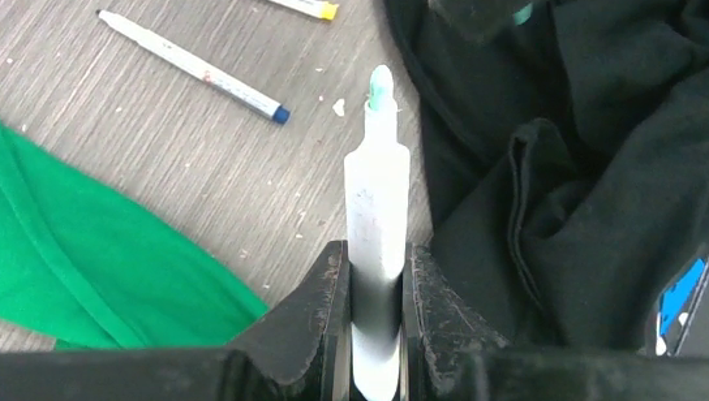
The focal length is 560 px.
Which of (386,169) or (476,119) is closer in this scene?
(386,169)

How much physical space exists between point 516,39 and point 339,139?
125 millimetres

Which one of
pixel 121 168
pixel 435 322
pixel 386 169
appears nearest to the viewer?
pixel 435 322

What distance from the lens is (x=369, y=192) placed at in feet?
0.365

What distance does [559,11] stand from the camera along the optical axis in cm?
31.4

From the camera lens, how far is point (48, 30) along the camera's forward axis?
1.119ft

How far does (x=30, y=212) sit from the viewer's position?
31.1 cm

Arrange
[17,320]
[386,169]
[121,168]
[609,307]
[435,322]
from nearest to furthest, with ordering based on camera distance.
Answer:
[435,322], [386,169], [609,307], [17,320], [121,168]

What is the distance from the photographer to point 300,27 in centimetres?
35.3

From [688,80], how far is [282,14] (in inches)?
9.35

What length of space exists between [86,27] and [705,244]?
14.28 inches

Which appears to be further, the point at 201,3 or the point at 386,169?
the point at 201,3

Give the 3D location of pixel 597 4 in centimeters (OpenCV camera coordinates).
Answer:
(14.1, -11.4, 31.7)

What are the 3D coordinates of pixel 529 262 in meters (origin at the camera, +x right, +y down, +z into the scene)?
(0.087, 0.030, 0.275)

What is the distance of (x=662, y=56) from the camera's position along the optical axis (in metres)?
0.302

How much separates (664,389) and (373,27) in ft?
1.135

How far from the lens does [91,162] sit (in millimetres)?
332

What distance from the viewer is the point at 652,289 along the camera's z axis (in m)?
0.258

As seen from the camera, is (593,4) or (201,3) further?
(201,3)

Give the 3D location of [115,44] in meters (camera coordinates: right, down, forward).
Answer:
(-0.144, -0.094, 0.343)

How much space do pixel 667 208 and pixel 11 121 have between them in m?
0.359

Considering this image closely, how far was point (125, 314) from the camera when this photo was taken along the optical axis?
0.961ft

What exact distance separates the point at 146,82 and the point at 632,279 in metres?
0.289
